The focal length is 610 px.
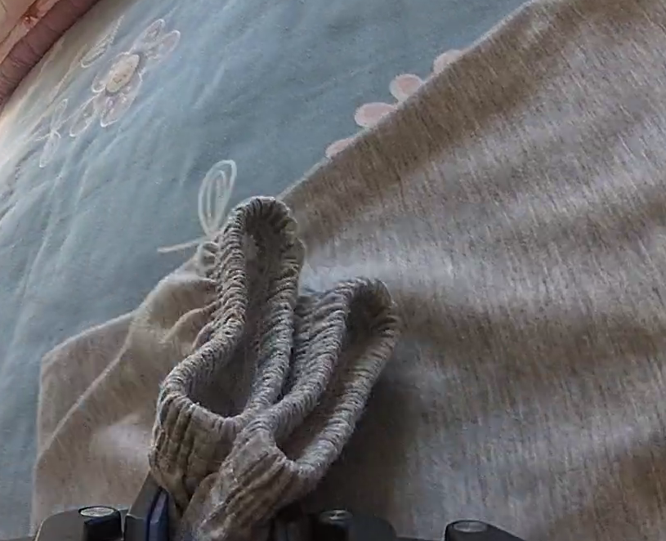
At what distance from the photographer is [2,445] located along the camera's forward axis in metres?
0.363

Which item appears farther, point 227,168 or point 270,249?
point 227,168

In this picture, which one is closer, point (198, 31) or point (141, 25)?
point (198, 31)

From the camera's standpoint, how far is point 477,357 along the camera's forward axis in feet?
0.595

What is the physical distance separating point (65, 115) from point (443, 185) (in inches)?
23.52

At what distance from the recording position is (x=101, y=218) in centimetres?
42.5

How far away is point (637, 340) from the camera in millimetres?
149

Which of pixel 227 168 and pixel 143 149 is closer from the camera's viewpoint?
pixel 227 168

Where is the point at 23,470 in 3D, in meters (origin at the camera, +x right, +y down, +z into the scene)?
(-0.191, 0.123, 0.330)

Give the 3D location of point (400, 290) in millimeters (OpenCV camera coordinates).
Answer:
(23, 7, 211)

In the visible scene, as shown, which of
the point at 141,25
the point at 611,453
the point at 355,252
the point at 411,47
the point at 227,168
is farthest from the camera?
the point at 141,25

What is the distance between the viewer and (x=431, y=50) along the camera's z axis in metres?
0.292

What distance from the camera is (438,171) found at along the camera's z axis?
0.763 feet

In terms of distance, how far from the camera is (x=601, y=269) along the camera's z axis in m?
0.168

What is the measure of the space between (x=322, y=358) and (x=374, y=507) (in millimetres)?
69

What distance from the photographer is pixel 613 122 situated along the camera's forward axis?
0.190 m

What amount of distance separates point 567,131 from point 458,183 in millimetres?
46

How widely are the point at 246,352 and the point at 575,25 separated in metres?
0.189

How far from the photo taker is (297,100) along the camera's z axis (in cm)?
34.3

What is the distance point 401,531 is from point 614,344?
8.0 cm

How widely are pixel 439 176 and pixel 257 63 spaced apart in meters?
0.212

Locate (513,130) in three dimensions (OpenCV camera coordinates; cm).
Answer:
(6.9, -5.3, 22.0)

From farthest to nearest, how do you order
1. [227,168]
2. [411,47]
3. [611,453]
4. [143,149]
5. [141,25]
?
[141,25] > [143,149] > [227,168] > [411,47] > [611,453]
